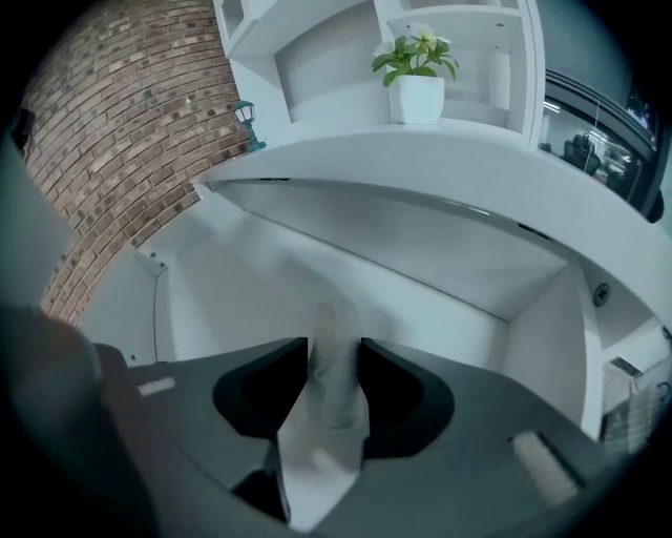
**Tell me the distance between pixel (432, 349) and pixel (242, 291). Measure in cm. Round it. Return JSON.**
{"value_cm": 22}

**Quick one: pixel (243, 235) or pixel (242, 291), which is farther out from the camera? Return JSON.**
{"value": "pixel (243, 235)"}

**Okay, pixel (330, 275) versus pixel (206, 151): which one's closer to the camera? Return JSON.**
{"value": "pixel (330, 275)"}

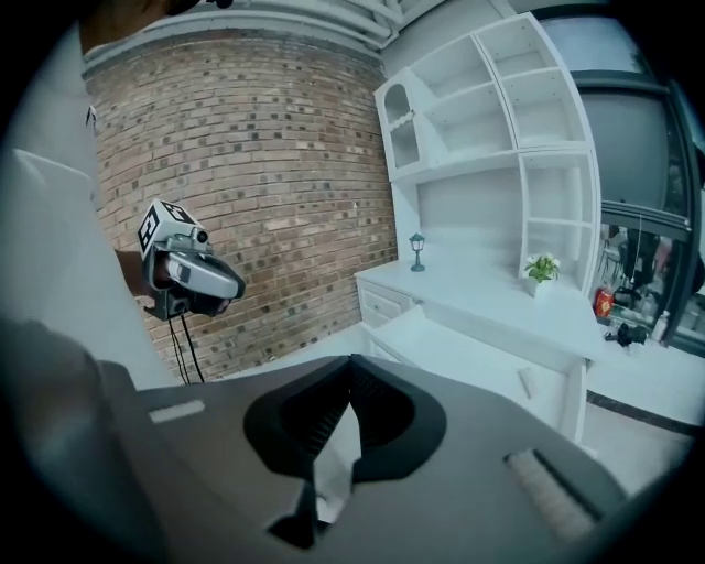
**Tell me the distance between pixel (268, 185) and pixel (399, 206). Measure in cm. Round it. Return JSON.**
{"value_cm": 78}

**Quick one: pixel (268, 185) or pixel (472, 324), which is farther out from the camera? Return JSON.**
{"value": "pixel (268, 185)"}

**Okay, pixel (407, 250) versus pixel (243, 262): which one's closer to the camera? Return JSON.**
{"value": "pixel (243, 262)"}

